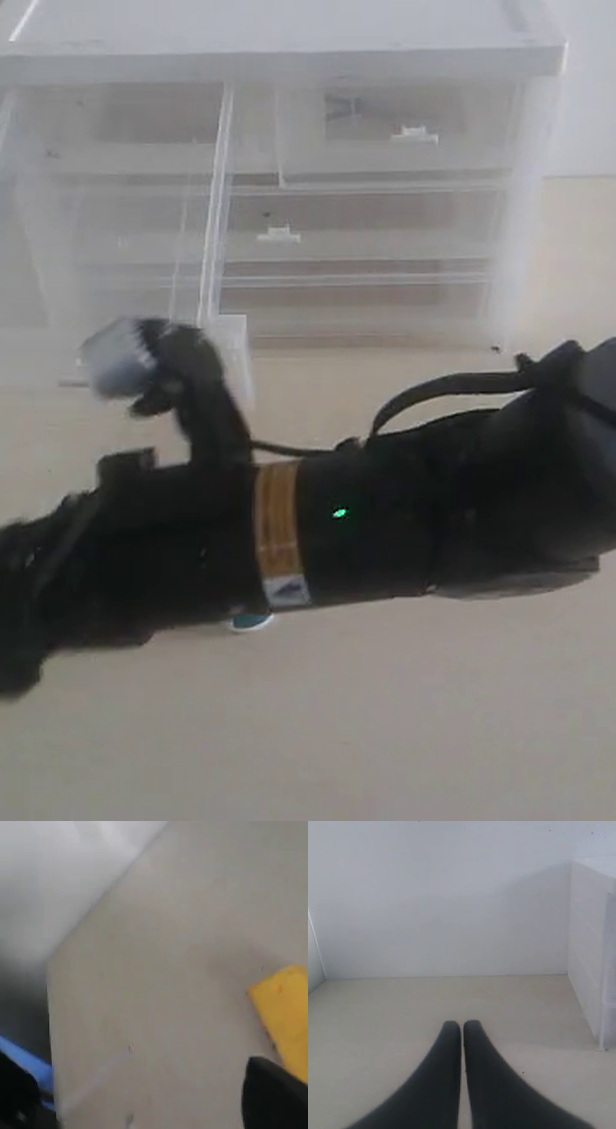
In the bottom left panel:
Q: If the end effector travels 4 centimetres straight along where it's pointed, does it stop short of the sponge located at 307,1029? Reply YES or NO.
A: YES
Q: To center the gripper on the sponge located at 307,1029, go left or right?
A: right
